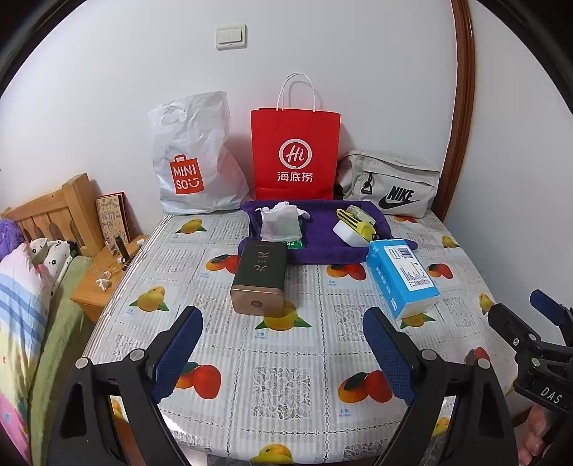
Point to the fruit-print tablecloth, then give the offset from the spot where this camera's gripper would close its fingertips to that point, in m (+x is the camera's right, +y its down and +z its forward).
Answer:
[287,358], offset (0.006, 0.124, 0.160)

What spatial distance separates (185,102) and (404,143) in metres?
0.681

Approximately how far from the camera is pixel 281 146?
0.525m

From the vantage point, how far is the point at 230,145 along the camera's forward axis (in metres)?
0.625

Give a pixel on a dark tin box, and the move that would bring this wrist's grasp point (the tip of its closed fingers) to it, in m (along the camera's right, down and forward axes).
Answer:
[260,278], offset (-0.034, 0.009, 0.200)

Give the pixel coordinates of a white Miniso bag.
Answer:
[193, 158]

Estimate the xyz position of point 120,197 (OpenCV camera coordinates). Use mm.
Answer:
(-641, -203, 677)

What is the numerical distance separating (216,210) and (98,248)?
25.22 inches

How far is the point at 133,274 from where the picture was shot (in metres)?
0.402

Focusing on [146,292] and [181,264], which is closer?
[146,292]

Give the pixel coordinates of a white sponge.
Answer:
(349,231)

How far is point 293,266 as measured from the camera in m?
0.440

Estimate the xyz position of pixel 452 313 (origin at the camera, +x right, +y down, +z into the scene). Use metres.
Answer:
(0.346, 0.131, 0.335)

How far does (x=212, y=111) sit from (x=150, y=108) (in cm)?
33.0

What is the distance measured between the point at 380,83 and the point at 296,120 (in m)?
0.333

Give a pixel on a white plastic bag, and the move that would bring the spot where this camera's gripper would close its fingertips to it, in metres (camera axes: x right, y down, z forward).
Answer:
(279,224), offset (-0.006, -0.090, 0.365)

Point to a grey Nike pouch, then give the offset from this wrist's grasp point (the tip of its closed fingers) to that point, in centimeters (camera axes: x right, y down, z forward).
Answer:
(390, 183), offset (31.1, -22.4, 42.9)

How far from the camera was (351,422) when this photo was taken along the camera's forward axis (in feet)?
0.695

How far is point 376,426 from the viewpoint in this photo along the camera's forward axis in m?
0.202

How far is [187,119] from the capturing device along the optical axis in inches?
15.80

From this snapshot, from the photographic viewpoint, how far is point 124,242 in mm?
748

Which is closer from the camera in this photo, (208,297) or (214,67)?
(208,297)
